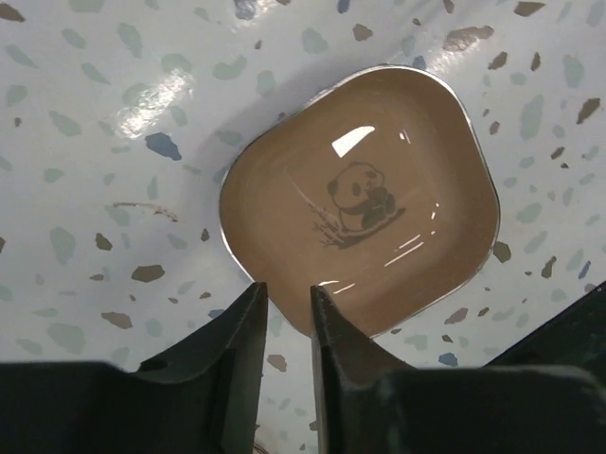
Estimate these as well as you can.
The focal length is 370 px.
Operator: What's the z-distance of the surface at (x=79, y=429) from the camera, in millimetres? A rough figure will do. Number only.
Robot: 35
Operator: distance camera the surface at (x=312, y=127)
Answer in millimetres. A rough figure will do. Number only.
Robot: 207
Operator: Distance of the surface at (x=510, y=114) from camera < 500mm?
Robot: Yes.
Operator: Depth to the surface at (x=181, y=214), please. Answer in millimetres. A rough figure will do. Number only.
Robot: 230
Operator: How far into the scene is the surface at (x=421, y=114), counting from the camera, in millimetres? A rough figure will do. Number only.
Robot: 208
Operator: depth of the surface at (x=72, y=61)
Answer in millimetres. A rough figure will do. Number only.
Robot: 190
